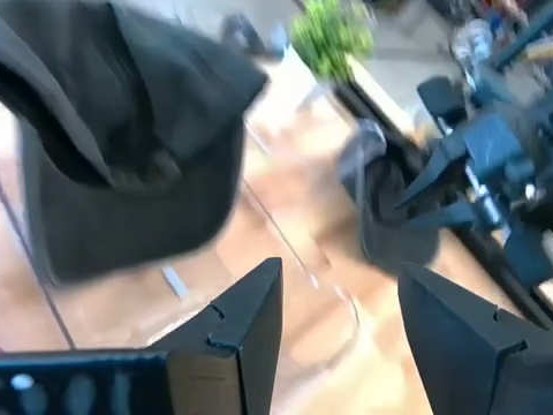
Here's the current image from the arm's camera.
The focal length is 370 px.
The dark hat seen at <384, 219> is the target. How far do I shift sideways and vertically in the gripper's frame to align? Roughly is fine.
9 centimetres right / 14 centimetres down
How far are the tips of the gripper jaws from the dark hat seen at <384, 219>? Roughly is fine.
44 centimetres
